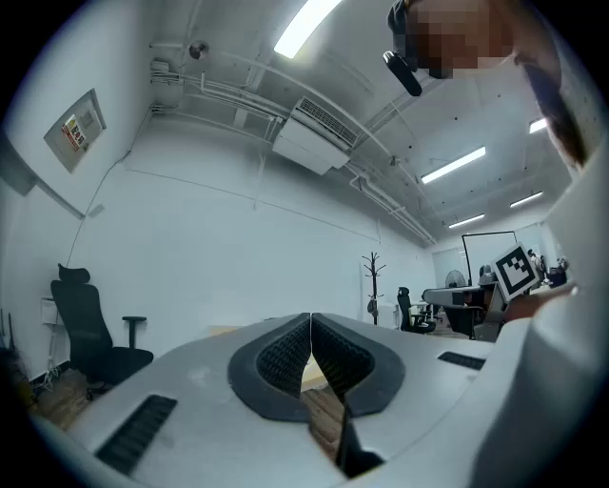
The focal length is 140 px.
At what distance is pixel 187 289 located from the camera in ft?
3.322

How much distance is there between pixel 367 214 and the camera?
291.0 cm

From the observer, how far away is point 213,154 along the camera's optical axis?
1.387 m

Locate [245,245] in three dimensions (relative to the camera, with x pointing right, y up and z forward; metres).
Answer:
(-0.626, -0.016, 1.408)

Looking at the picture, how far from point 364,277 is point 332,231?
3.297ft

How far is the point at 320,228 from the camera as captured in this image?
203.7 cm

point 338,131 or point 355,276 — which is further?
point 355,276

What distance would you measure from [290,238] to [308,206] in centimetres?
60.1

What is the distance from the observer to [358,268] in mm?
2301

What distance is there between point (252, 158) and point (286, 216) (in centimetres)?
92.8

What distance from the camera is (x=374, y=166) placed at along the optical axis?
235.2 cm

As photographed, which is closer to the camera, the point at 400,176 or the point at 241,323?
the point at 241,323

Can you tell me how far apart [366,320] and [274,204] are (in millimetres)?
2303

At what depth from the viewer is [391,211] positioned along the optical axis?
278.4cm

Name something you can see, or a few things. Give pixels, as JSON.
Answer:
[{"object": "wall notice", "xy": [78, 130]}]

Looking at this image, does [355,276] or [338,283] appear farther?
[355,276]

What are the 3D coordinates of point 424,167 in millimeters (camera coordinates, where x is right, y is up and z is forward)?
(2620, 1707, 2448)

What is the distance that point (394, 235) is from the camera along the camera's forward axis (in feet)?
11.424
